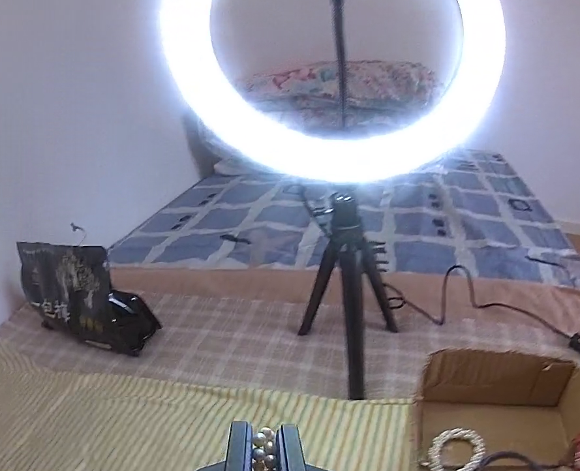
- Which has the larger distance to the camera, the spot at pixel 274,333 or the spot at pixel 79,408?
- The spot at pixel 274,333
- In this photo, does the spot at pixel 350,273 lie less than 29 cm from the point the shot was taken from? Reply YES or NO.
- NO
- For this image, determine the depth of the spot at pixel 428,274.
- 58.2 cm
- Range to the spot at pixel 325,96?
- 106.5 cm
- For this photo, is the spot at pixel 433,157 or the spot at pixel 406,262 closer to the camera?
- The spot at pixel 433,157
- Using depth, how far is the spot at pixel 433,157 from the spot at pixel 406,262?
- 36.1 cm
